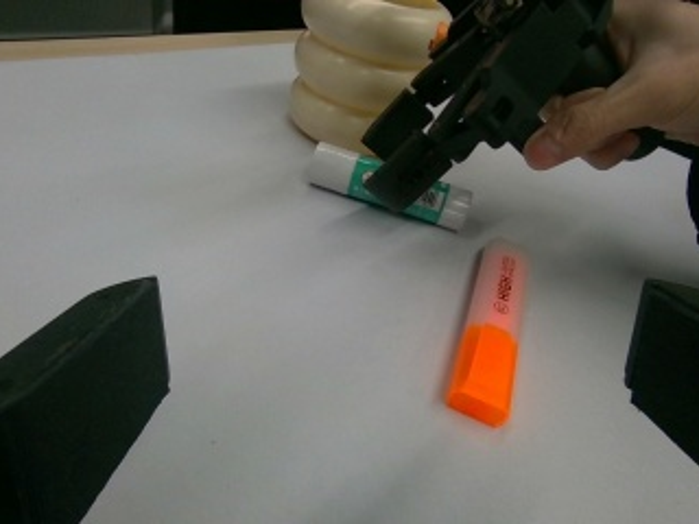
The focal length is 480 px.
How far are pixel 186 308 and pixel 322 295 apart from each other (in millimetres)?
61

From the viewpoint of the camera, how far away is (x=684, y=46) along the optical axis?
201mm

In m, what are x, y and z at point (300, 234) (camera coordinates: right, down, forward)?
(-0.026, -0.015, 0.256)

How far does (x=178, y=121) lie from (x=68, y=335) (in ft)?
0.949

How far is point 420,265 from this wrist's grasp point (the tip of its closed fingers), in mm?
149

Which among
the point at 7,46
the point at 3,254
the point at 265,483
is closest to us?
the point at 265,483

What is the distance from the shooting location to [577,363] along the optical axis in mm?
228

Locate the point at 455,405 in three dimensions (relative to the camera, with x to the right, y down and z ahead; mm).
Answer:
(42, 57, 187)

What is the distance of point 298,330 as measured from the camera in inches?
8.08

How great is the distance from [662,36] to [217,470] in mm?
252

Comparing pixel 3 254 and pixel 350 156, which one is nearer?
pixel 3 254

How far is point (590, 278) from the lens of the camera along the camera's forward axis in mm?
287

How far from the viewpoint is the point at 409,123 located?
27.5 centimetres

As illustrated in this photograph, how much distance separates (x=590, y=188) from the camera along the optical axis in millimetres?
386

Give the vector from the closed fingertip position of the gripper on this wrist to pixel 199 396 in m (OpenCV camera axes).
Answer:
(-0.065, 0.041, 0.059)

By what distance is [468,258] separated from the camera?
274 mm

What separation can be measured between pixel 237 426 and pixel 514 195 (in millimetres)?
265

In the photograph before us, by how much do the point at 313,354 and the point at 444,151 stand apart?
0.361 feet

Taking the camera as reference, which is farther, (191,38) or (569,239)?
(191,38)

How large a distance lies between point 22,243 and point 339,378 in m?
0.152

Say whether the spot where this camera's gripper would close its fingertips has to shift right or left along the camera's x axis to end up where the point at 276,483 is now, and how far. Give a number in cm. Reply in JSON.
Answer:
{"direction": "left", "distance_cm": 3.5}

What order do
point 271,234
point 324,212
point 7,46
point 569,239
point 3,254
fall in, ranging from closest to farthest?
point 3,254
point 271,234
point 324,212
point 569,239
point 7,46

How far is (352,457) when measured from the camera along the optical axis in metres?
0.167

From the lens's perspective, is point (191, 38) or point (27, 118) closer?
point (27, 118)

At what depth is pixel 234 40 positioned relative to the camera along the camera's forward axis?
1.748 ft

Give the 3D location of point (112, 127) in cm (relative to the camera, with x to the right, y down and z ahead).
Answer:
(-14.8, -8.4, 29.7)

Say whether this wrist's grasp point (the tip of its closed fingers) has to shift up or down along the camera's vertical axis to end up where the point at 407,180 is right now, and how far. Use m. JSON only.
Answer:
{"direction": "up", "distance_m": 0.048}
